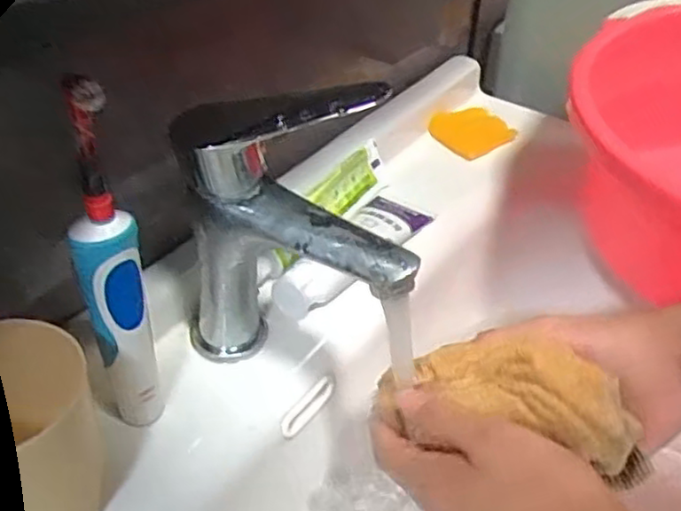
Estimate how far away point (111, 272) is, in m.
0.32
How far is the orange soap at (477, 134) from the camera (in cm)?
67.4
